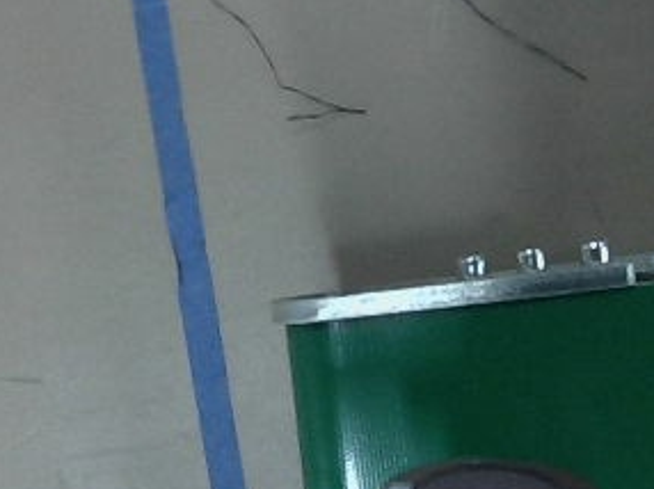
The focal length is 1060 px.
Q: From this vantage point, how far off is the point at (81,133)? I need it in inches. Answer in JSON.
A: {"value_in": 12.4}
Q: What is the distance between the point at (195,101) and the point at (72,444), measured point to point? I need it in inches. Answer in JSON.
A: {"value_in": 4.2}
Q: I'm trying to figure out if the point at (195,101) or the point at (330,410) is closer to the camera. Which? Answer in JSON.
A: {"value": "point at (330,410)"}
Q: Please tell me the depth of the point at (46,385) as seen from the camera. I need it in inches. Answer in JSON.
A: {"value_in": 12.4}
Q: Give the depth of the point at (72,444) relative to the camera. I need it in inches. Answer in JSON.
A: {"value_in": 12.4}
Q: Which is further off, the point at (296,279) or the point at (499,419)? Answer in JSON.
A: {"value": "point at (296,279)"}
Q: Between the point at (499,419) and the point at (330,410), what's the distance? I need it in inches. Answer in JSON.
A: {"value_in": 1.5}
